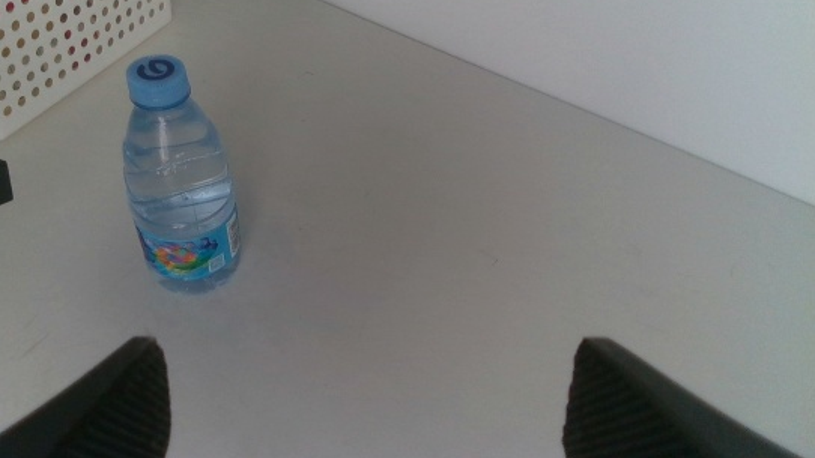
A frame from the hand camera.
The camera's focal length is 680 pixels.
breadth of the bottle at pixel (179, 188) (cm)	6.0
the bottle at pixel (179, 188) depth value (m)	0.389
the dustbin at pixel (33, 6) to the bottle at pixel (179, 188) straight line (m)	0.261
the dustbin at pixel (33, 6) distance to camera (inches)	21.4
